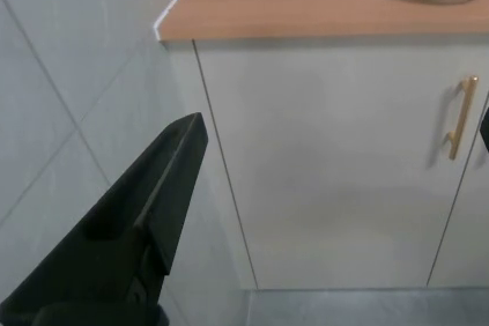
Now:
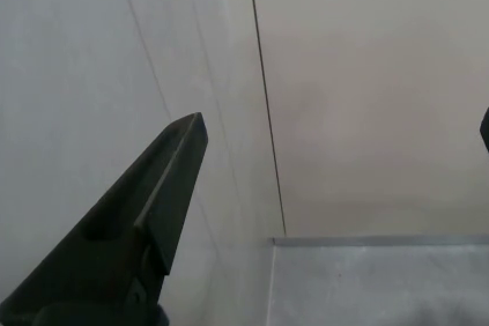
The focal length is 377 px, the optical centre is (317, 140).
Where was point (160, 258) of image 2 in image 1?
on the gripper
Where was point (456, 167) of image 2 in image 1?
[386, 243]
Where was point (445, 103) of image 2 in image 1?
[369, 205]
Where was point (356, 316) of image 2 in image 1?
out of view
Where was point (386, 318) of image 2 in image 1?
out of view
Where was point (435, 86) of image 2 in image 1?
[358, 195]
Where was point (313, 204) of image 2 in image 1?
[278, 266]
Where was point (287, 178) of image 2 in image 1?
[254, 251]
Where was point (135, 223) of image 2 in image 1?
on the gripper
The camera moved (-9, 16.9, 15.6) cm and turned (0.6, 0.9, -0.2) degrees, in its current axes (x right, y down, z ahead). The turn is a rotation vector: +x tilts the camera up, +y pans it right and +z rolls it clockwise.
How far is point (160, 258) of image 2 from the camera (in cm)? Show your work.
Same point in image 1: it moves with the camera, so can't triangulate
Depth ≈ 9.1 cm
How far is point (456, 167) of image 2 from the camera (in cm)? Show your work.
Same point in image 1: (386, 243)
Lens distortion: small
Corrected for the turn = (386, 243) rotated by (-0.6, -0.9, 0.2) degrees = (380, 247)
Parallax in y = 247 − 167 = 80 px
Pixels from centre = 247 − 140 = 107 px
Depth = (focal length × move down − pixels from centre × move ahead) / parallax = (377 × 16.9 − 107 × 15.6) / 80 = (6371.3 − 1669.2) / 80 = 4702.1 / 80 = 58.8 cm
